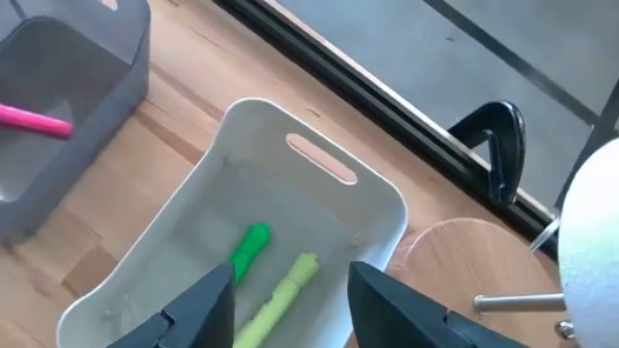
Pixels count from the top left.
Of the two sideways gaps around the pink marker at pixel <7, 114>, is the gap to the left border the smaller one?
Yes
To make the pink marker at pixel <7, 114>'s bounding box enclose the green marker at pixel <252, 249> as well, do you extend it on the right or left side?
Right
